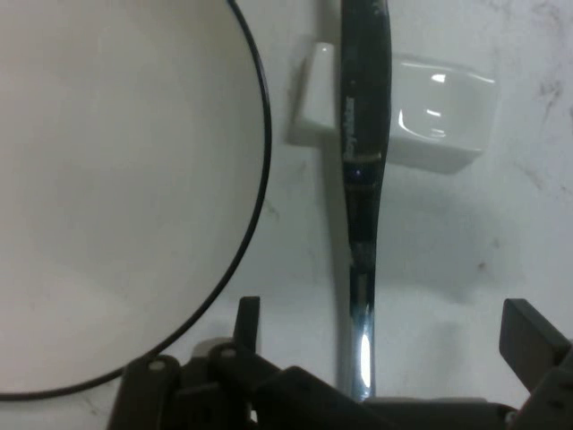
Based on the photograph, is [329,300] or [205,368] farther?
[329,300]

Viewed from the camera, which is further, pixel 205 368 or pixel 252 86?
pixel 252 86

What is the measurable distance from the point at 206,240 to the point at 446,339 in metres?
0.10

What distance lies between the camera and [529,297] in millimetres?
214

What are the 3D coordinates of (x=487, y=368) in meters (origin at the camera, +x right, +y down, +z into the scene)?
(0.079, 0.061, 0.214)

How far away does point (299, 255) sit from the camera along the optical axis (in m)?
0.21

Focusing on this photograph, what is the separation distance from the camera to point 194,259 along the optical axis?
205mm

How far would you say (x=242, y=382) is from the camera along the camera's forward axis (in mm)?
116

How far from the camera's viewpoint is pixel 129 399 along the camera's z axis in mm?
109

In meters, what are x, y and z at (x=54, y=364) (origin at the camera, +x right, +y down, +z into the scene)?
(-0.083, 0.054, 0.195)

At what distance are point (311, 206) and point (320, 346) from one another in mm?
55

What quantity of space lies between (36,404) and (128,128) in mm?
113

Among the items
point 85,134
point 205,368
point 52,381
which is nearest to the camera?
point 205,368

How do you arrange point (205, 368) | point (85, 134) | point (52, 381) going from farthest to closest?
point (85, 134)
point (52, 381)
point (205, 368)

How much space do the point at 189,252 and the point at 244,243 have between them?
0.107 feet

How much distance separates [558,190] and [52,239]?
19.6 cm

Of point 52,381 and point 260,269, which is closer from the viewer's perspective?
point 52,381

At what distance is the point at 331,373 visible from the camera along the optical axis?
0.21 metres

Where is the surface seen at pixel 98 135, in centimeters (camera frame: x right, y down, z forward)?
(-7.2, -3.0, 20.9)

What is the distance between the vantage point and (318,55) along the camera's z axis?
19.9cm

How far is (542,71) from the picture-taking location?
21.3cm

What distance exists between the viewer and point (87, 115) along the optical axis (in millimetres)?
209

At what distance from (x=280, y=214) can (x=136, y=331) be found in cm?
6.9
